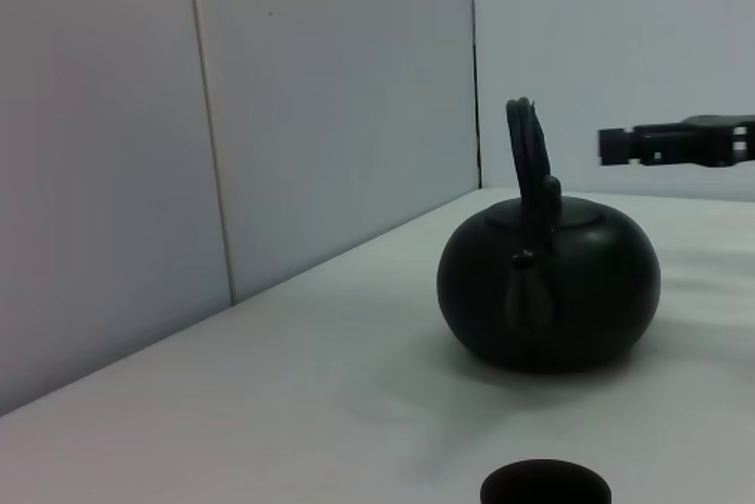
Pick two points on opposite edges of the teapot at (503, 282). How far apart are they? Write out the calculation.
True size ≈ 11.5 cm
Edge pixels: (451, 329), (596, 202)
Size in the image = sqrt((596 - 451)^2 + (329 - 202)^2) = 193 px
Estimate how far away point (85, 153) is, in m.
0.570
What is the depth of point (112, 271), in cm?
59.8
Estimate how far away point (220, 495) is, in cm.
43.1
